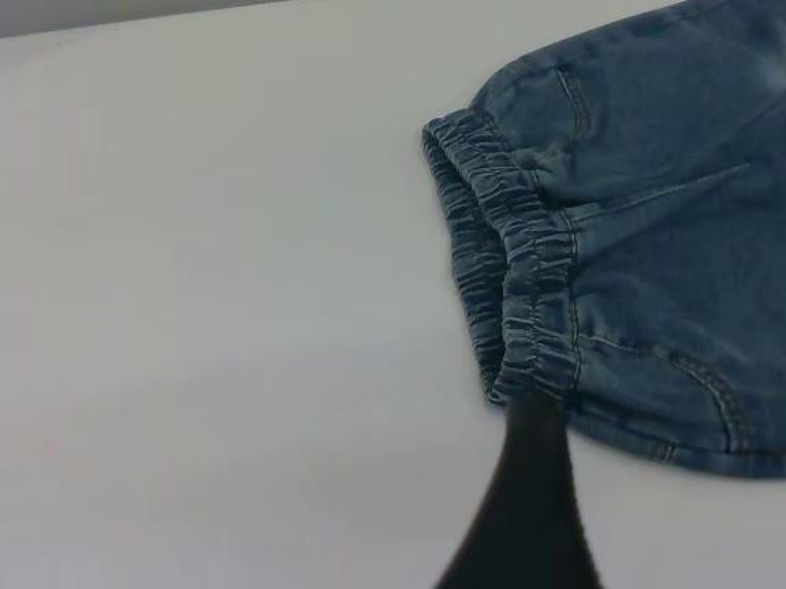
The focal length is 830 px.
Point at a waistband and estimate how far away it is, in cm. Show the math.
Pixel: (513, 261)
Edge pixels: (453, 268), (573, 239)
Size in the image = √((573 - 453)² + (268 - 239)²) = 123 px
Real size ≈ 7.7 cm
Depth = focal length · real size / size in the image = 830 · 7.7 / 123 = 52.0 cm
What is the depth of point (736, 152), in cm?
56.7
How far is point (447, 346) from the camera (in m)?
0.50
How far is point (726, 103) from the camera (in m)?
0.60
